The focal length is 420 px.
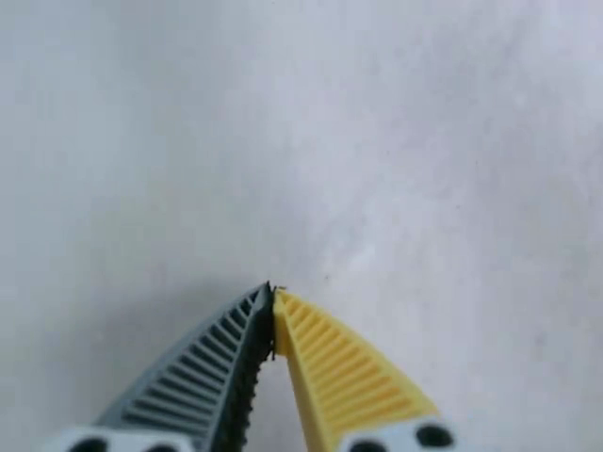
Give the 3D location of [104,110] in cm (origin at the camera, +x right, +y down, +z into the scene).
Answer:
(-6.7, -3.9, 14.4)

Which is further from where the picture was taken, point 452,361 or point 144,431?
point 452,361

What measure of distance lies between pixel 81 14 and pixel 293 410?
0.497 ft

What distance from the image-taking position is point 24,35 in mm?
149

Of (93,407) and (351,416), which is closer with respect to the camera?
(351,416)

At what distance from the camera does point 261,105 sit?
5.64 inches

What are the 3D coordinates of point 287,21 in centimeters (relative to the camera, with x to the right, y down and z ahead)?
(-0.5, -7.1, 14.7)

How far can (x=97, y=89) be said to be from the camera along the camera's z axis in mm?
145

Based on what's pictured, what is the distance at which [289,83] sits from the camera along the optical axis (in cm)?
14.4

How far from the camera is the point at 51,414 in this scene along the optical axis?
0.131m

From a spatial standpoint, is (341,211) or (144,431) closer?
(144,431)

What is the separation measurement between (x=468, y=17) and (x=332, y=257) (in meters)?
0.095

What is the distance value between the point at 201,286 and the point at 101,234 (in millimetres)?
37

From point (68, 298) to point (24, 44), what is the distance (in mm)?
90

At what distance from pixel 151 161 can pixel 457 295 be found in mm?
108

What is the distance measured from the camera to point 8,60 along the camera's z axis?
0.147 metres

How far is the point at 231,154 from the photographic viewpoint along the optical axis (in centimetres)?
14.1

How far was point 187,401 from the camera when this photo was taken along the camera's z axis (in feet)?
0.281

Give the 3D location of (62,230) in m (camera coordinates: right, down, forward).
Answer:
(-0.078, 0.001, 0.139)

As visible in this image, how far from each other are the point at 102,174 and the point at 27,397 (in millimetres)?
74

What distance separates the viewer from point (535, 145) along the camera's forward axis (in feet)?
0.459
